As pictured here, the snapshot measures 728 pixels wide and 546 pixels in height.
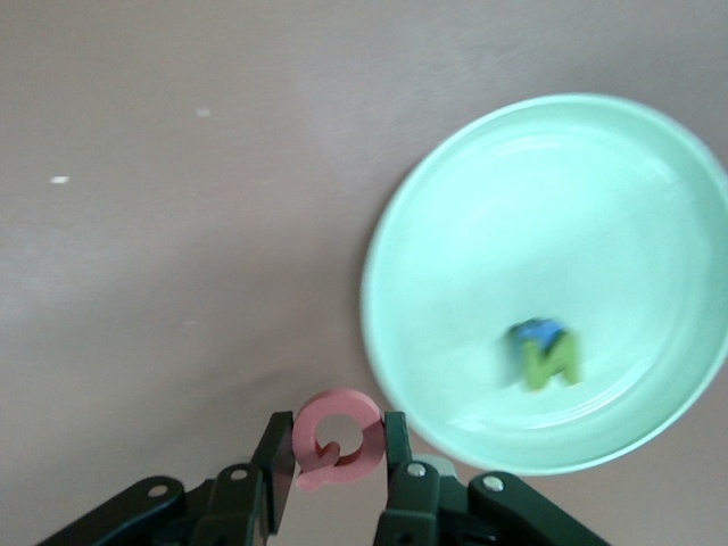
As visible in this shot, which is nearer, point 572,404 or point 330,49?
point 330,49

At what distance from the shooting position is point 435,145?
0.751 feet

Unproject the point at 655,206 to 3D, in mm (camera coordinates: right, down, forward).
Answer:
(155, -37, 234)

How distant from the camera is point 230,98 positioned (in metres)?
0.219

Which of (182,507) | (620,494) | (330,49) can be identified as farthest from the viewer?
(620,494)

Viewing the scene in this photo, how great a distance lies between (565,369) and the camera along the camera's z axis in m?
0.231

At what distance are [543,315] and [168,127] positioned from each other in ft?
0.731

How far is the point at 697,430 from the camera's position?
267 mm

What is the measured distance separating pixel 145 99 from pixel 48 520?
24.8 cm

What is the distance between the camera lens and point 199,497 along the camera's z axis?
0.114 m

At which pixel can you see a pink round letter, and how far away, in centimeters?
(338, 403), 14.9 centimeters

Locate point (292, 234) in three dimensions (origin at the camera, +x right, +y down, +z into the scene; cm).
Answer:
(-3.9, -2.1, 23.4)

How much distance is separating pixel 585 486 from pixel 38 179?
0.356 m

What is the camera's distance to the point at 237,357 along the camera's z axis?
0.245m

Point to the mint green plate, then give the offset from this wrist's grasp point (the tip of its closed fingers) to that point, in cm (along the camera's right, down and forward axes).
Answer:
(477, 205), offset (6.9, -9.6, 6.8)

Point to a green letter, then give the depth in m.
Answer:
(552, 355), 0.228 m

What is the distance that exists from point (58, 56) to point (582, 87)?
263 mm

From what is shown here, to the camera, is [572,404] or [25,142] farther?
[572,404]

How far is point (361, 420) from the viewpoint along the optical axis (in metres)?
0.149

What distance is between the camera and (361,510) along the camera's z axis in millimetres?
267
